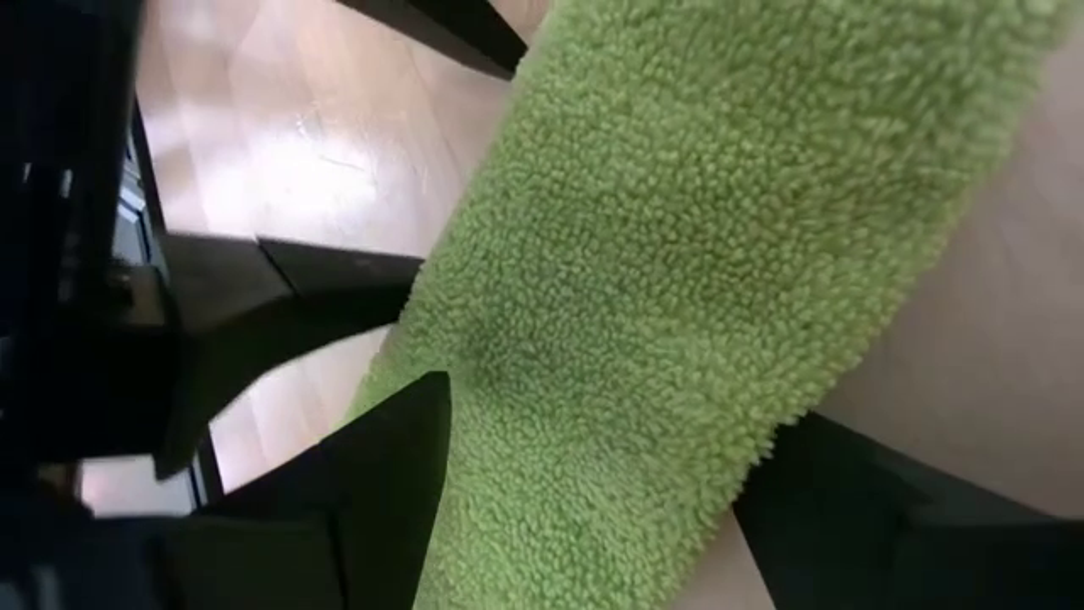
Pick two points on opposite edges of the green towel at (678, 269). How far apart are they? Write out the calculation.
True size ≈ 7.1 cm
Edge pixels: (480, 171), (858, 358)
Apparent size = √((858 - 480)² + (358 - 171)²) = 422 px
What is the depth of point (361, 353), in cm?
15.4
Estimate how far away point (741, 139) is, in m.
0.080
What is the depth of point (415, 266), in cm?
12.7
